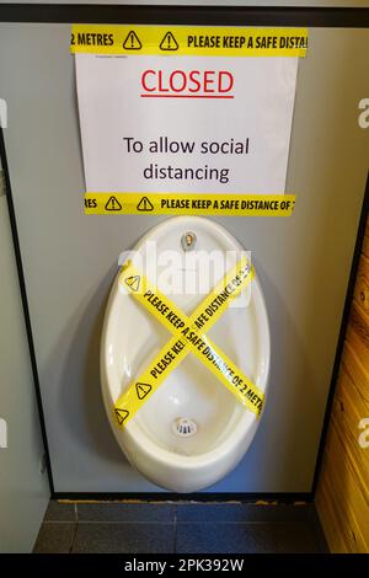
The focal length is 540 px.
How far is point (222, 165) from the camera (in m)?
1.066
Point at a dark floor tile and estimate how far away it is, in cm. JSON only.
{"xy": [242, 513], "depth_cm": 134.1}
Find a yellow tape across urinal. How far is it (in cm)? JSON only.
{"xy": [187, 340], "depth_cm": 110.7}
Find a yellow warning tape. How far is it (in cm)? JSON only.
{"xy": [186, 39], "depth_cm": 98.3}
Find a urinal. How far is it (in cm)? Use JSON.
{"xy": [190, 391], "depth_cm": 118.9}
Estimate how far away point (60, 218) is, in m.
1.108
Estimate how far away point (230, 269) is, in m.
1.115
